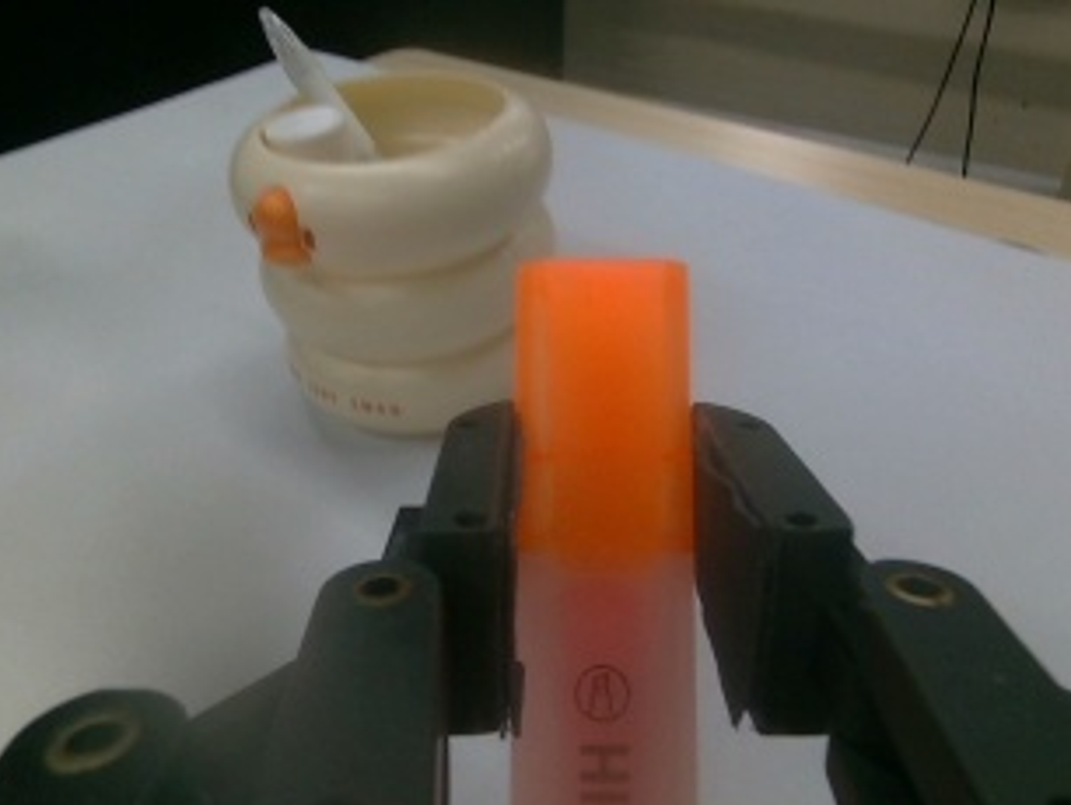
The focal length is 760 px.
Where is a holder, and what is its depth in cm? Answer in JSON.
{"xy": [390, 246], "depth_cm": 21.4}
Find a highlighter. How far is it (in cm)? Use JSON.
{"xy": [600, 526], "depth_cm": 8.5}
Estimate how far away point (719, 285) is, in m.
0.329
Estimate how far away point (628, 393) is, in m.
0.087
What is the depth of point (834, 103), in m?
1.396
